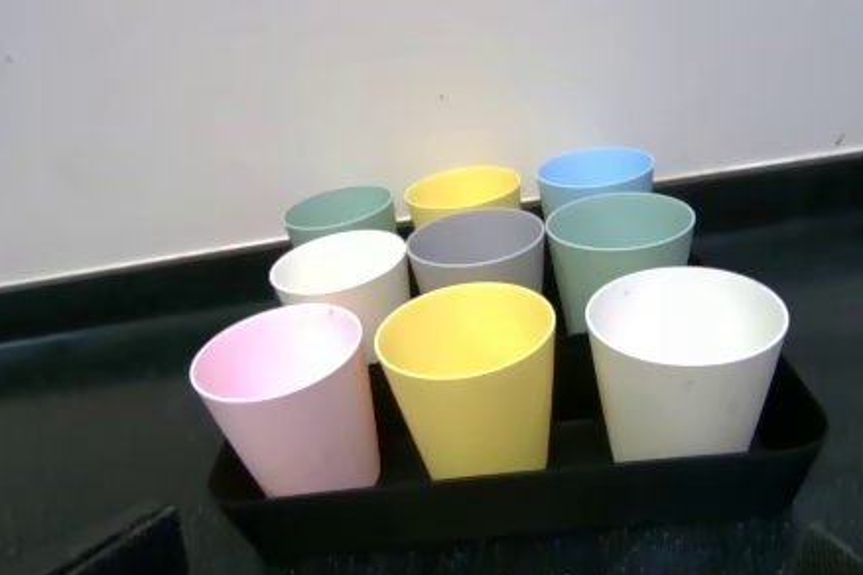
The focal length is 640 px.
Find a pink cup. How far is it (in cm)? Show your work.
Pixel: (284, 402)
Opposite edges: (212, 411), (368, 390)
Span in the image = √((368 − 212)² + (411 − 390)²) = 157 px
True span ≈ 6.9 cm
Distance = focal length × true span / span in the image = 640 × 6.9 / 157 = 28.1 cm
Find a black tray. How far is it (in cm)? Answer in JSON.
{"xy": [710, 489], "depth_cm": 26.9}
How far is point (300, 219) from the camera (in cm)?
46.3
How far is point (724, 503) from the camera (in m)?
0.273
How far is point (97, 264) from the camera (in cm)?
52.7
